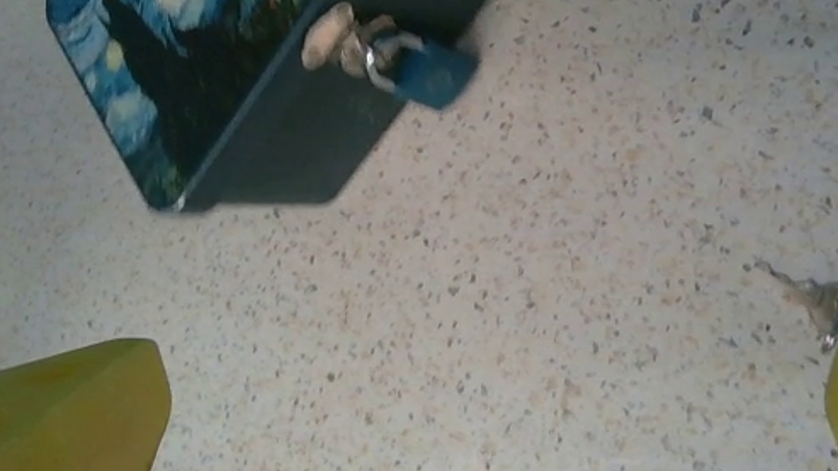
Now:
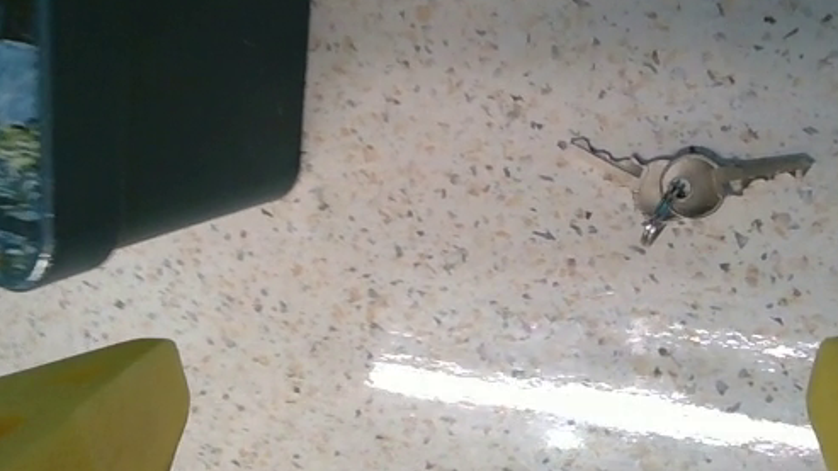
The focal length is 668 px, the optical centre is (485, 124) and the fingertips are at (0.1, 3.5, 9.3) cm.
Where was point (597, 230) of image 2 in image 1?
[775, 340]
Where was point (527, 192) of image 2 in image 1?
[714, 305]
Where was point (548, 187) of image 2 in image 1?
[733, 302]
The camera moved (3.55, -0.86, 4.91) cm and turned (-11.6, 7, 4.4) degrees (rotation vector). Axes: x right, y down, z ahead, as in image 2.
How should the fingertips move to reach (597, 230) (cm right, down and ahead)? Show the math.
Same point in image 1: (775, 340)
Lens distortion: small
Corrected for the turn = (775, 340) rotated by (11.6, -7, -4.4) degrees = (683, 174)
Disparity in x = 683 - 597 = 86 px
Pixels from centre = 683 - 485 = 198 px
Depth = (focal length · move right - pixels from centre · move ahead) / disparity = (668 · 3.55 - 198 · 4.91) / 86 = (2371.4 - 972.18) / 86 = 1399.22 / 86 = 16.3 cm
Right of the camera = (x - centre x) · depth / focal length = (597 - 485) · 16.3 / 668 = 2.7 cm
Down from the camera = (y - centre y) · depth / focal length = (230 - 124) · 16.3 / 668 = 2.6 cm
From the fingertips = (right, down, depth) - fingertips = (2.7, 2.6, 16.3) - (0.1, 3.5, 9.3) = (2.6, -0.9, 7.0) cm
Would closing now pinch that exact spot? no
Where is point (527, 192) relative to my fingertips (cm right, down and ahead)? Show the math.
Same point in image 1: (714, 305)
Lens distortion: small
Corrected for the turn = (714, 305) rotated by (11.6, -7, -4.4) degrees = (628, 148)
Disparity in x = 628 - 527 = 101 px
Pixels from centre = 628 - 485 = 143 px
Depth = (focal length · move right - pixels from centre · move ahead) / disparity = (668 · 3.55 - 143 · 4.91) / 101 = (2371.4 - 702.13) / 101 = 1669.27 / 101 = 16.5 cm
Right of the camera = (x - centre x) · depth / focal length = (527 - 485) · 16.5 / 668 = 1.0 cm
Down from the camera = (y - centre y) · depth / focal length = (192 - 124) · 16.5 / 668 = 1.7 cm
From the fingertips = (right, down, depth) - fingertips = (1.0, 1.7, 16.5) - (0.1, 3.5, 9.3) = (0.9, -1.8, 7.2) cm
Would closing now pinch that exact spot? no
